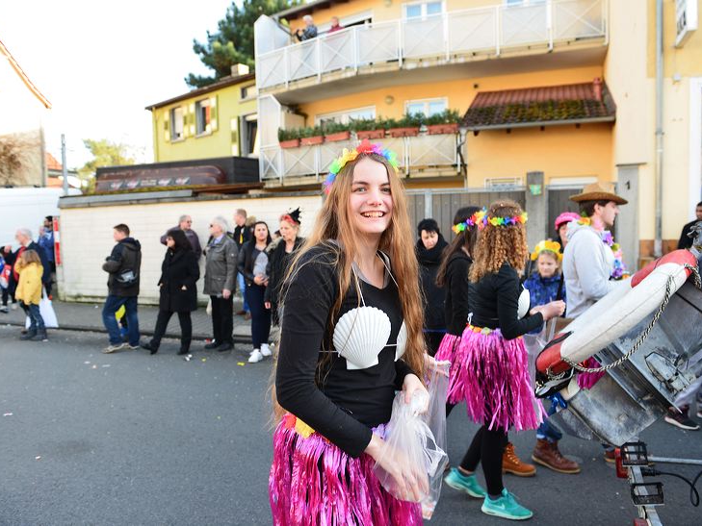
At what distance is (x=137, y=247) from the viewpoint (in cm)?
855

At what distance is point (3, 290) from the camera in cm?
1267

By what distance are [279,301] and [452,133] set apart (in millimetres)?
13249

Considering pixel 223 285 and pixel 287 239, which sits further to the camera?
pixel 223 285

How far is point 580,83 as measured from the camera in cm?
1428

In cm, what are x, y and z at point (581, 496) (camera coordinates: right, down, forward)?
(153, 156, 364)

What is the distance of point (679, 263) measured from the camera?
216 centimetres

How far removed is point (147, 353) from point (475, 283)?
623 centimetres

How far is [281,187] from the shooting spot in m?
18.4

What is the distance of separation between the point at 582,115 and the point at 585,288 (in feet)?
30.0

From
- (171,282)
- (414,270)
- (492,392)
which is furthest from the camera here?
(171,282)

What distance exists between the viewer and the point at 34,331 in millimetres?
9709

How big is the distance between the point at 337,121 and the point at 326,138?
1.96 m

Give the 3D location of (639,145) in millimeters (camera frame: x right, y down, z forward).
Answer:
(5341, -2172, 10097)

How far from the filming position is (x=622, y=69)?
1105cm

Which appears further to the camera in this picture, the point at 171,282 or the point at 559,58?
the point at 559,58

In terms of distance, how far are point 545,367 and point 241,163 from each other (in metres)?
17.9

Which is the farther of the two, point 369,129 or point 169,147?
point 169,147

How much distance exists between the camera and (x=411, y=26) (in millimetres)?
15140

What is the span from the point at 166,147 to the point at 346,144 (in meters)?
14.6

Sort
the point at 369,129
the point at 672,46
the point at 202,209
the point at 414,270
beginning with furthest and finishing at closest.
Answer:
the point at 369,129, the point at 202,209, the point at 672,46, the point at 414,270

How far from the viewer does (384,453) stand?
67.3 inches

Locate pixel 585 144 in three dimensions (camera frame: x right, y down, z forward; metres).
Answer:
(5.66, -2.87, 13.23)
